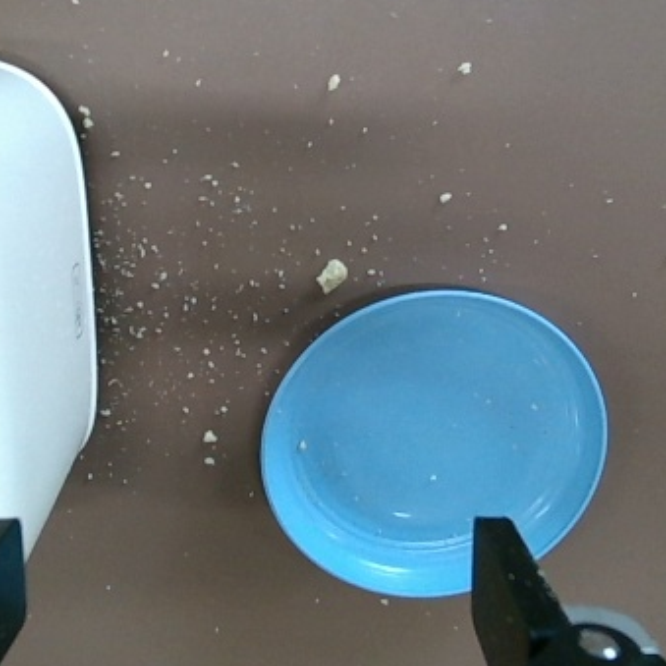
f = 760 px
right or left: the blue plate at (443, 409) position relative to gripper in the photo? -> Right.
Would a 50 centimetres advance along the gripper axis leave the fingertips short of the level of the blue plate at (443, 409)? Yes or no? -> No.
